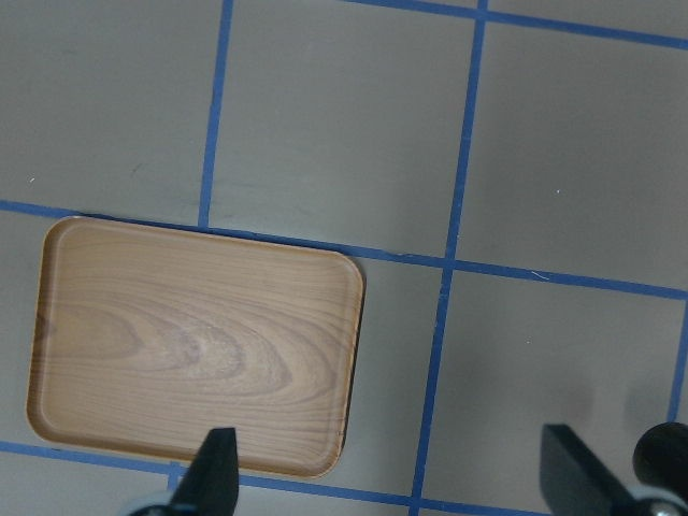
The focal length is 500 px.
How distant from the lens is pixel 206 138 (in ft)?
1.601

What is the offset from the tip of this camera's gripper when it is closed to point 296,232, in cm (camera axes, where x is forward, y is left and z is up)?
(33.2, 6.2, 8.4)

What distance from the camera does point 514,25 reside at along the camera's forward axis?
0.485 meters

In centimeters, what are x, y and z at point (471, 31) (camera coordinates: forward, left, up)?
(48.5, -12.1, 22.2)

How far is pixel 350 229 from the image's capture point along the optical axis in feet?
1.613

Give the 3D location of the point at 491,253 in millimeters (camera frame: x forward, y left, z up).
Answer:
(493, -143, 7)

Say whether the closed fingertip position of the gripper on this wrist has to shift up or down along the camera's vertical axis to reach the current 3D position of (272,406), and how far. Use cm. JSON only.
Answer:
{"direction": "down", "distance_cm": 8.9}

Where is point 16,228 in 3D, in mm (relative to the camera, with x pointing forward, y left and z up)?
(491, 326, 31)

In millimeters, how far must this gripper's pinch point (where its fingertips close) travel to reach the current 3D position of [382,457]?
368

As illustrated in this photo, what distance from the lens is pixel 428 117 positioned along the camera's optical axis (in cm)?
48.8

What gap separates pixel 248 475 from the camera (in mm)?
500

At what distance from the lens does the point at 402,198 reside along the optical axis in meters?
0.491

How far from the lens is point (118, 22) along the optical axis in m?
0.483

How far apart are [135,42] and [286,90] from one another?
0.504 feet

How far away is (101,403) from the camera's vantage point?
0.496 meters

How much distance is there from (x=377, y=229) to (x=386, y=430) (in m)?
0.201

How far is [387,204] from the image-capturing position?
0.491m

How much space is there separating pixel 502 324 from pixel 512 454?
13.2 cm

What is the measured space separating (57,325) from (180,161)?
20.2cm

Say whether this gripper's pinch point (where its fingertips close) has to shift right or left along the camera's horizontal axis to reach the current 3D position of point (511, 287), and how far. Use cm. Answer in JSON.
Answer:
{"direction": "right", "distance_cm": 15.0}

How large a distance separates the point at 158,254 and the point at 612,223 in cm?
44.8

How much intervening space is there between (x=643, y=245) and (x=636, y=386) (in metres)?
0.141
